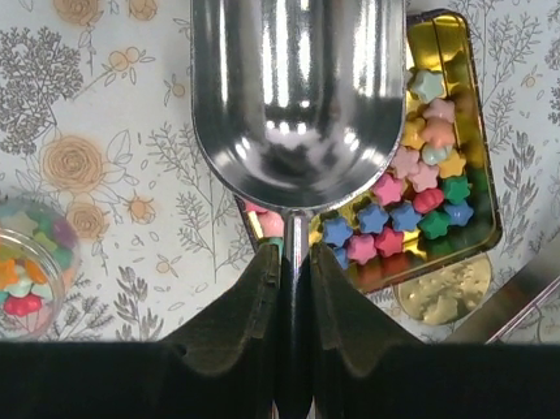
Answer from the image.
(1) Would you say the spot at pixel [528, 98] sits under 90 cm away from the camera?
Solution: Yes.
